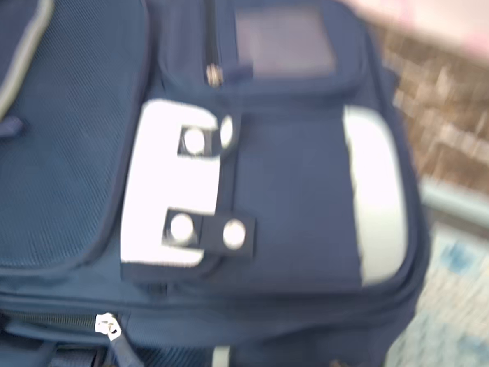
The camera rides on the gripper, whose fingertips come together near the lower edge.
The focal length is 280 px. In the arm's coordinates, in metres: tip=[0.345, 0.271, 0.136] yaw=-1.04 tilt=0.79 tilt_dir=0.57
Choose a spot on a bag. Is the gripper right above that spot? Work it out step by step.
Bag: at (123, 172)
Going straight down, the gripper lands at: (222, 334)
Offset right in the image ~ -0.066 m
Offset up in the image ~ 0.095 m
Image right, in the arm's axes = (cos(yaw), sin(yaw)) = (cos(-1.04), sin(-1.04)) = (0.506, -0.862)
Image up, in the arm's axes = (-sin(yaw), cos(yaw)) = (0.862, 0.506)
Move = offset right * image right + offset up * image up = -0.066 * (0.506, -0.862) + 0.095 * (0.862, 0.506) = (0.048, 0.105) m
Goal = tip + move = (0.345, 0.271) + (0.048, 0.105) = (0.393, 0.376) m
Length of the move = sqrt(0.048**2 + 0.105**2) = 0.115 m
Lined up (within 0.02 m)? 0.115 >= 0.02, so no
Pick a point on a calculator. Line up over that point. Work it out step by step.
Calculator: at (446, 361)
Going straight down, the gripper lands at: (222, 334)
Offset right in the image ~ 0.159 m
Offset up in the image ~ -0.020 m
Image right, in the arm's axes = (cos(yaw), sin(yaw)) = (cos(-1.04), sin(-1.04)) = (0.506, -0.862)
Image up, in the arm's axes = (-sin(yaw), cos(yaw)) = (0.862, 0.506)
Move = offset right * image right + offset up * image up = 0.159 * (0.506, -0.862) + (-0.020) * (0.862, 0.506) = (0.063, -0.147) m
Goal = tip + move = (0.345, 0.271) + (0.063, -0.147) = (0.408, 0.124) m
Length of the move = sqrt(0.063**2 + (-0.147)**2) = 0.160 m
Lined up already (within 0.02 m)? 0.160 >= 0.02, so no
